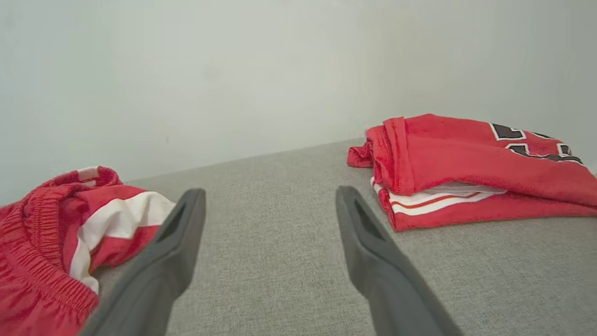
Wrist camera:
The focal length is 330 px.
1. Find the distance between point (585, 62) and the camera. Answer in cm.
67.2 cm
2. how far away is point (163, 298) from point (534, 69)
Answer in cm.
80.5 cm
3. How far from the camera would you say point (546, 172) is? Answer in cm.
29.9 cm
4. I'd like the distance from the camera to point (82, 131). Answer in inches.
22.9 in
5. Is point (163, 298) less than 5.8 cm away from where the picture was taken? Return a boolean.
false
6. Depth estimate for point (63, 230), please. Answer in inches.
9.6 in
